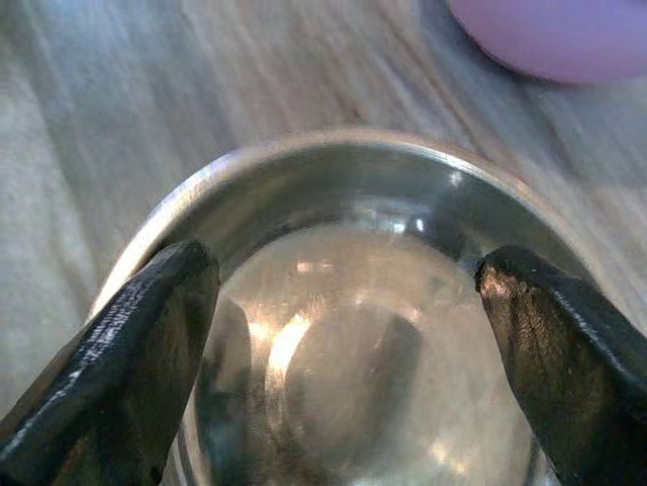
Based on this photo, what's the distance between the spot at pixel (x=265, y=442) and the spot at pixel (x=391, y=443)? Report lengths in cm.
3.5
Say which is more distant from the camera: the spot at pixel (x=109, y=22) or the spot at pixel (x=511, y=340).
spot at pixel (x=109, y=22)
The spot at pixel (x=372, y=125) is how far from the camera? Report lengths in cm.
15.5
Say whether the spot at pixel (x=261, y=22) sits closer to the lens than the spot at pixel (x=391, y=443) does. Write 1 for yes and 0 for no.
0
For the spot at pixel (x=303, y=93) and the spot at pixel (x=265, y=442), whose distance to the camera is larger?
spot at pixel (x=303, y=93)
